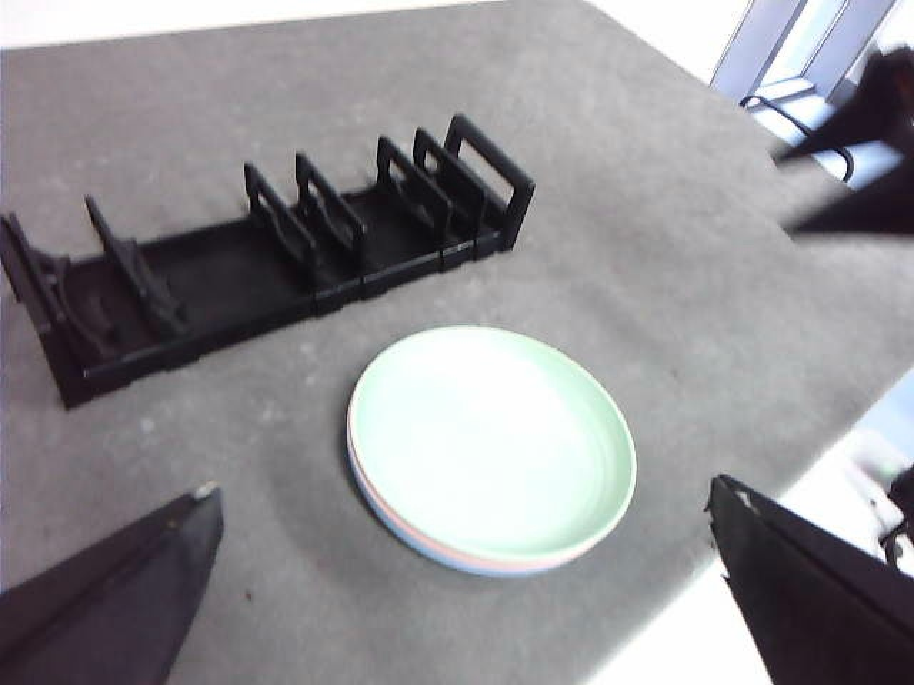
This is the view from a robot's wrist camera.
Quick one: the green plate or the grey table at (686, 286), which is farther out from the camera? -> the grey table
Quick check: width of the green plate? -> ~20.9 cm
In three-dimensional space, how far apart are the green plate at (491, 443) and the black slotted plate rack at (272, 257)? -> ~24.7 cm
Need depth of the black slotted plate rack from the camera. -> ~55.5 cm
